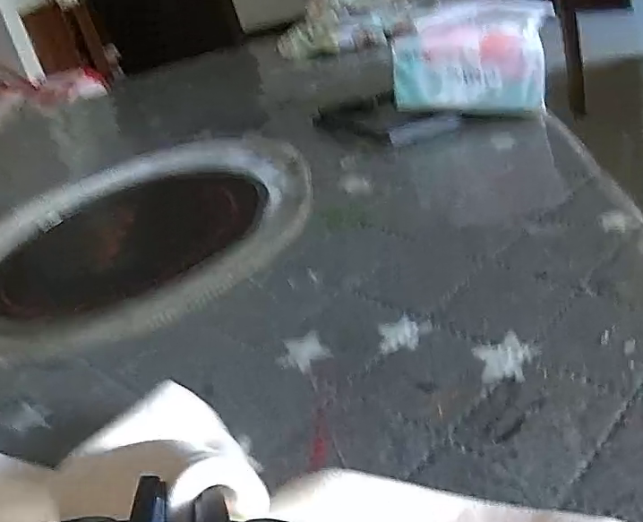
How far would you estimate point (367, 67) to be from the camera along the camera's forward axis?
0.719 m

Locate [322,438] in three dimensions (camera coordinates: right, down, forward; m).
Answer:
(0.002, 0.069, 0.256)

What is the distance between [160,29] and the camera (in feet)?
14.021

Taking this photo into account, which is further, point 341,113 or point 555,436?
point 341,113

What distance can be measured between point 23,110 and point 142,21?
1580mm

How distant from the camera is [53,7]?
11.953 feet

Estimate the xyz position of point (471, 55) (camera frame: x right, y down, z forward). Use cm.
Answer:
(11.8, -15.5, 48.1)

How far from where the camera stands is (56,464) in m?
0.270

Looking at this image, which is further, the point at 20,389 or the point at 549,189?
the point at 549,189

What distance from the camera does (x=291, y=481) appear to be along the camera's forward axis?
0.786 feet

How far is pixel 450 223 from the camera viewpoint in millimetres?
383

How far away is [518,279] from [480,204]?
86 mm

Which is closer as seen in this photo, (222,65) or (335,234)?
(335,234)

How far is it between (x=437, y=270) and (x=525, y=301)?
54 mm

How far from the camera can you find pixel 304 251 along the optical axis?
15.44 inches

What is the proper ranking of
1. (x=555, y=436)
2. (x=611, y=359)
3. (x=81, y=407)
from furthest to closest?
(x=81, y=407)
(x=611, y=359)
(x=555, y=436)

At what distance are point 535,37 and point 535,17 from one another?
0.022 m

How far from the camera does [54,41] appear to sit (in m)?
3.670

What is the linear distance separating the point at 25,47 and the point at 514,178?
376.6 cm

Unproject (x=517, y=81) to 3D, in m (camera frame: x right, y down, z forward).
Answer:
(0.153, -0.137, 0.481)

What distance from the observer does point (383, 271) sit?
354 mm

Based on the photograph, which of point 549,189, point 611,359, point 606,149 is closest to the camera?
point 611,359

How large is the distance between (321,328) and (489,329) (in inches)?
3.21
